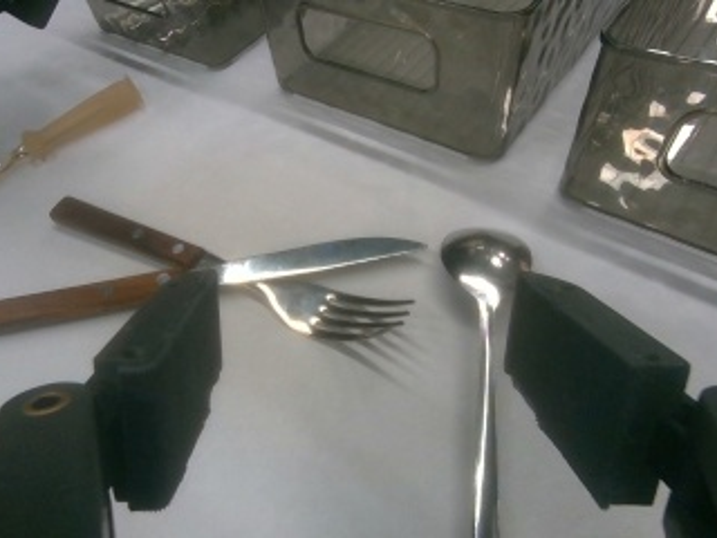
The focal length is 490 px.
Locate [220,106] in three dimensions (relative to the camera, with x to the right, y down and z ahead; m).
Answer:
(-0.089, -0.104, 0.306)

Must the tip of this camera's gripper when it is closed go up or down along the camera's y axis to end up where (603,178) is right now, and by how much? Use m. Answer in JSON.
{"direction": "up", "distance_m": 0.045}

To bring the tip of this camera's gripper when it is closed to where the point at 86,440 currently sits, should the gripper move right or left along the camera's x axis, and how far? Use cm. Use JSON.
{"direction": "left", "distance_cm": 3.2}

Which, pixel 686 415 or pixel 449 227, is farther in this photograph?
pixel 449 227

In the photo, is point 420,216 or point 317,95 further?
point 317,95

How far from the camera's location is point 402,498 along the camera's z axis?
16.3 cm

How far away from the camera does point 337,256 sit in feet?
0.711

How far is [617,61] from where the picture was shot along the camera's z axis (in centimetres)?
17.8

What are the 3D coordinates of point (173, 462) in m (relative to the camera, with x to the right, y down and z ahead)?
(-0.028, 0.029, 0.071)

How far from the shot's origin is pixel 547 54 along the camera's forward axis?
0.238 meters

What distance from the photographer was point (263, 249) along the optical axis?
0.762ft

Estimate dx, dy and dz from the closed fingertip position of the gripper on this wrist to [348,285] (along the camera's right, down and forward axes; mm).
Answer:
(-5, 1, 103)

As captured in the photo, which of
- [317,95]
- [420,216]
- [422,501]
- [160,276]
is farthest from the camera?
[317,95]

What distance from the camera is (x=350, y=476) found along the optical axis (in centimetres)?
16.9

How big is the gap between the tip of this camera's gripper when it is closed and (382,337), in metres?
0.090

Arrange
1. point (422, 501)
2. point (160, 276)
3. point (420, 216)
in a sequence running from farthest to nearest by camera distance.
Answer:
point (420, 216)
point (160, 276)
point (422, 501)

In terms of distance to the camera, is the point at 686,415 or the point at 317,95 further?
the point at 317,95

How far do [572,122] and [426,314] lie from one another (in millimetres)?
142

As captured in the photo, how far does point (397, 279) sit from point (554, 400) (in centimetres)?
13.0

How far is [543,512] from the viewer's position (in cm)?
15.9

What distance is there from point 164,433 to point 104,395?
0.40 inches

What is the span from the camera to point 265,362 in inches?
7.73

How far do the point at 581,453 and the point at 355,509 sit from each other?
102mm

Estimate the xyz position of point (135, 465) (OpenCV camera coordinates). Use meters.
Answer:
(-0.032, 0.028, 0.067)

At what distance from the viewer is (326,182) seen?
0.256 metres

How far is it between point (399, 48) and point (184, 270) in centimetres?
14.6
